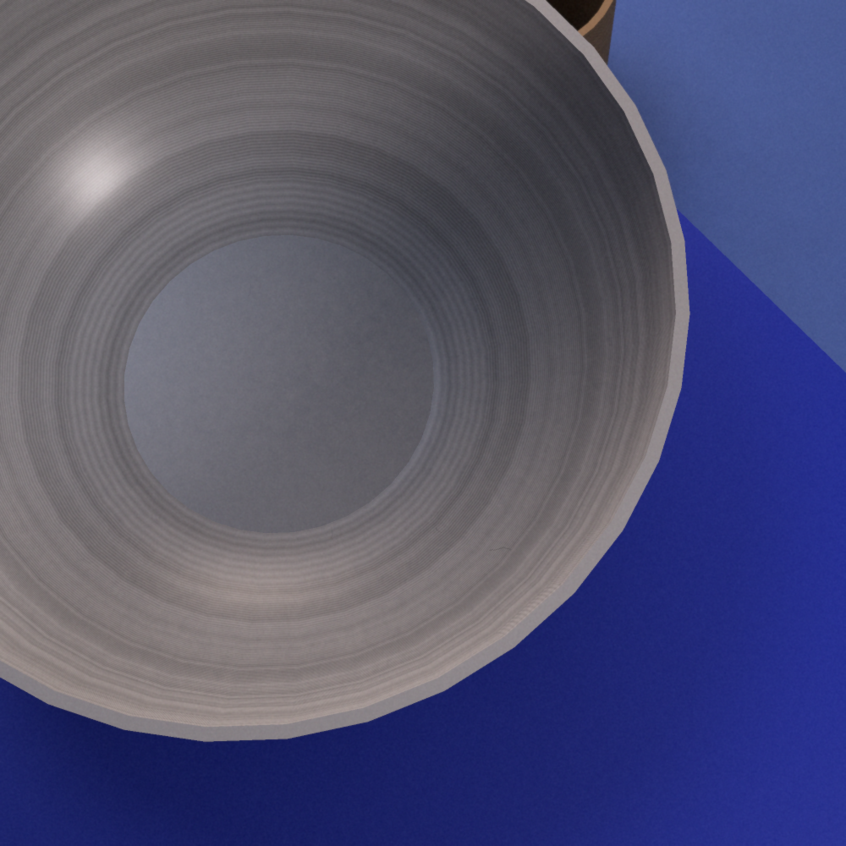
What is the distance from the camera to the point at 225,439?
45.9cm

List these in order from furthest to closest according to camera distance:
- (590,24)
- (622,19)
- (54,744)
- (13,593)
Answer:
(622,19)
(590,24)
(54,744)
(13,593)

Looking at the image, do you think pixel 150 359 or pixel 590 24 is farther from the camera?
pixel 590 24

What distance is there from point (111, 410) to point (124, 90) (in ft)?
0.265

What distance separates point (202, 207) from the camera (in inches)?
18.63

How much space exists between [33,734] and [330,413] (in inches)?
4.26

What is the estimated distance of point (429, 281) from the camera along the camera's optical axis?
1.531 feet

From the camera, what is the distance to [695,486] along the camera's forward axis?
17.95 inches

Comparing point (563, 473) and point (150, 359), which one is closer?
point (563, 473)

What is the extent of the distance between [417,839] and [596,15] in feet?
1.296

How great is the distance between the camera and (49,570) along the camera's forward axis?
1.412 ft

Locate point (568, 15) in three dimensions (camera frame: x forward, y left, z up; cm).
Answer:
(82.9, -6.6, 18.6)

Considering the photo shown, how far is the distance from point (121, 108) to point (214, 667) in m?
0.144

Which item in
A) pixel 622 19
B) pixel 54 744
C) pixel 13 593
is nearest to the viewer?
pixel 13 593

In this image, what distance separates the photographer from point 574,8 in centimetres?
81.8

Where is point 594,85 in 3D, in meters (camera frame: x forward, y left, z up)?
(0.413, -0.039, 0.077)

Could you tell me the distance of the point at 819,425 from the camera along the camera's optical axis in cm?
45.9

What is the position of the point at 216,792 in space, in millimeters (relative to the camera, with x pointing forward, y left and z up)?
(440, 50, -90)

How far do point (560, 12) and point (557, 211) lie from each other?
413 millimetres

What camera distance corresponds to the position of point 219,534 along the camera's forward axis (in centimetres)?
45.2

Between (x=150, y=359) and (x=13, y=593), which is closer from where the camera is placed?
(x=13, y=593)

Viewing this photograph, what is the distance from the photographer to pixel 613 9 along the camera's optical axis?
73.9 cm

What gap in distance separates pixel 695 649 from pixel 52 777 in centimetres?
16.1
